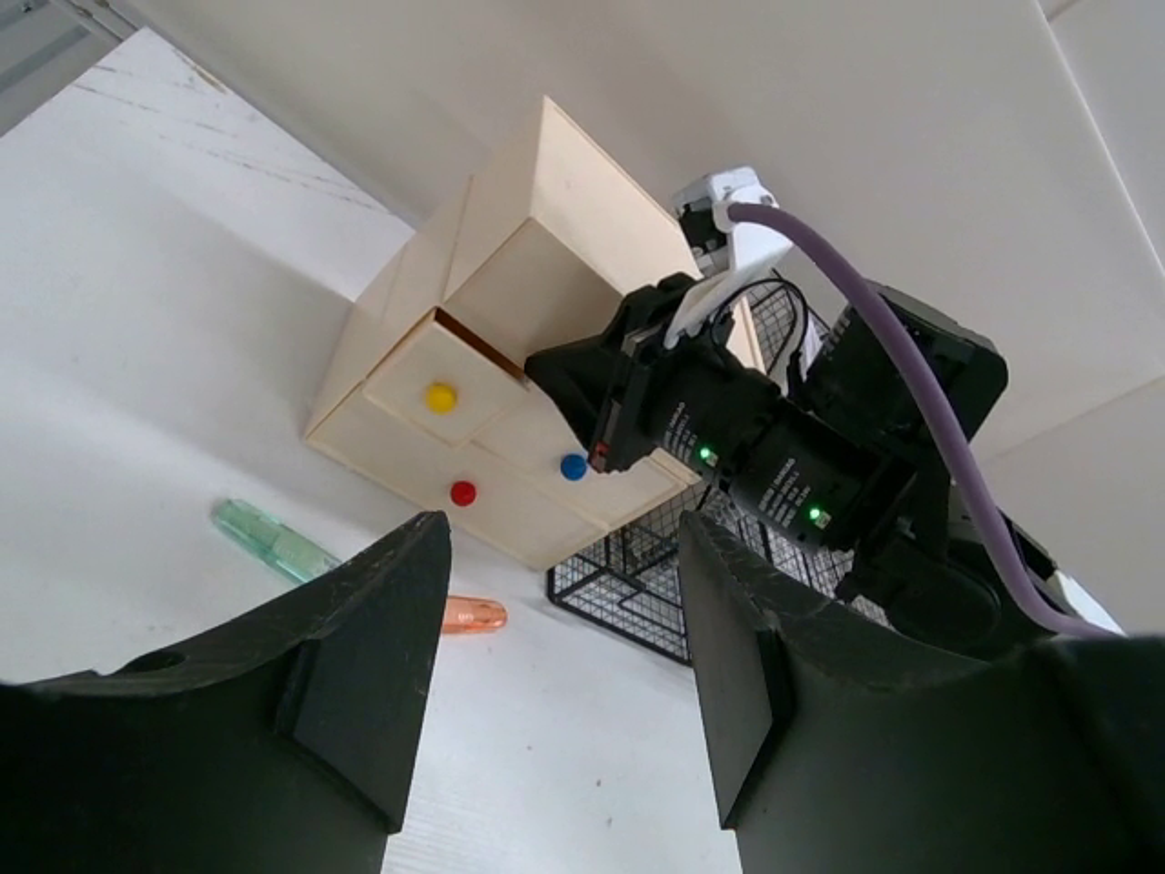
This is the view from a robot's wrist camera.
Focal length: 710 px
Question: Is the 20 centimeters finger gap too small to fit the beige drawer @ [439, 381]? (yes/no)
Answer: No.

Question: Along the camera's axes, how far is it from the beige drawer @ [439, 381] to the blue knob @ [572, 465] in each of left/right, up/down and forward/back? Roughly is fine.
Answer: Right: 8 centimeters, down: 5 centimeters, forward: 5 centimeters.

